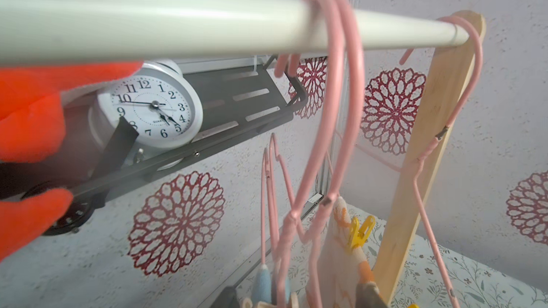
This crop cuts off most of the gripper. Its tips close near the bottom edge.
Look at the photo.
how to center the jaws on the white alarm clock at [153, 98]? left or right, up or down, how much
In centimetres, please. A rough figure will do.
I'd say 14 centimeters left and 3 centimeters up.
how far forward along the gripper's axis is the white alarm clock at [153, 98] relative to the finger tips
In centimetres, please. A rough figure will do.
It's 16 centimeters.
